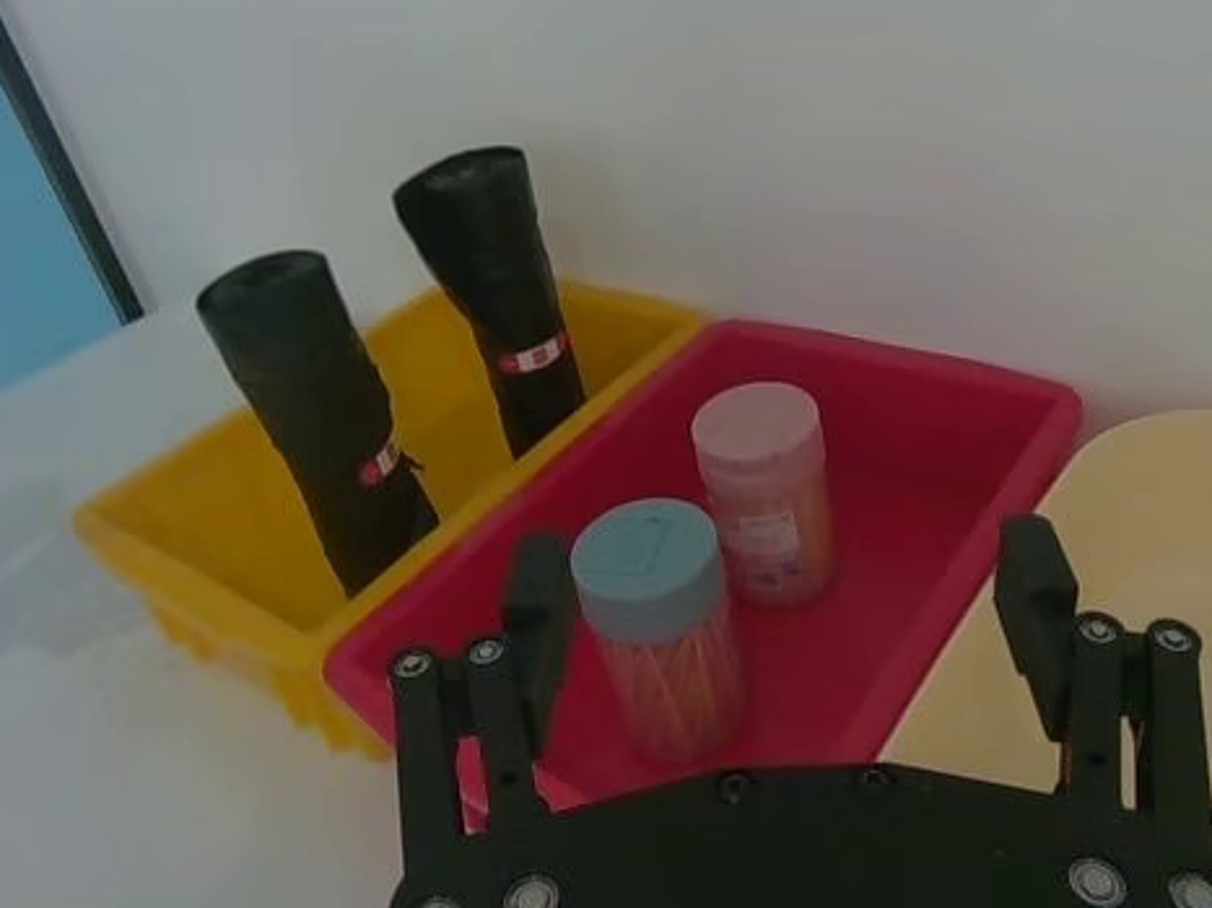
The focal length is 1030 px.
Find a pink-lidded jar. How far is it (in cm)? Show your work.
Pixel: (759, 444)
Edge pixels: (747, 384), (791, 603)
Apparent size = √((791 − 747)² + (603 − 384)²) = 223 px
Real size ≈ 8.9 cm
Distance from the camera = focal length × real size ÷ apparent size = 1030 × 8.9 ÷ 223 = 41.1 cm
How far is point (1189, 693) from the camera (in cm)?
13.6
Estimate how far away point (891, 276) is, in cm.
43.4
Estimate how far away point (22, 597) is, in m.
0.498
